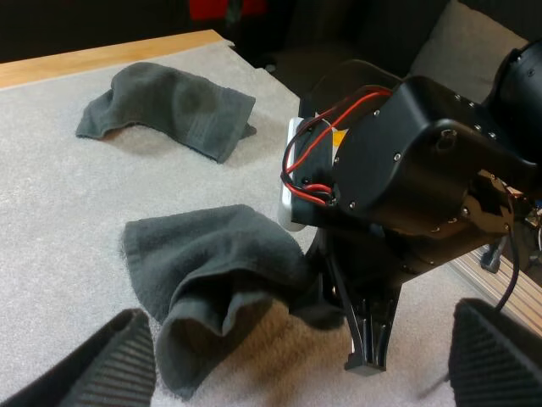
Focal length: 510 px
For the spot at column 300, row 352 versus the spot at column 510, row 31, closer to the camera is the spot at column 300, row 352.
For the spot at column 73, row 204 versus the spot at column 238, row 106, closer to the camera is the spot at column 73, row 204.
For the spot at column 486, row 201 versus the spot at column 265, row 343, closer to the camera is the spot at column 486, row 201.
